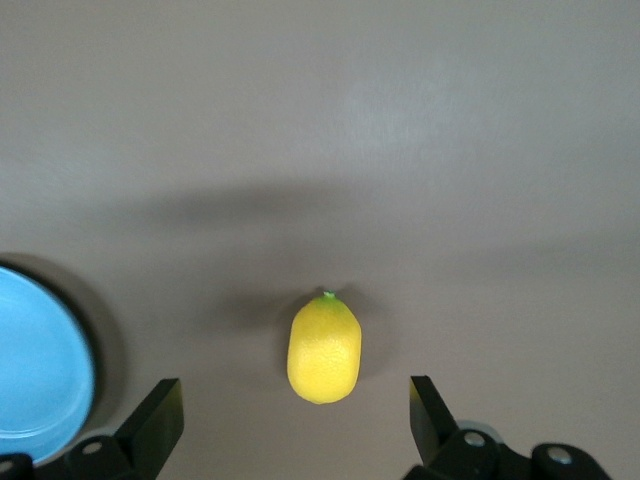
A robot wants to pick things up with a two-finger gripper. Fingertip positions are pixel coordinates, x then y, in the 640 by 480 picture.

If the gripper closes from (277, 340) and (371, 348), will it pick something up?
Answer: Yes

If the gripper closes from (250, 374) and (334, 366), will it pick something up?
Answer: No

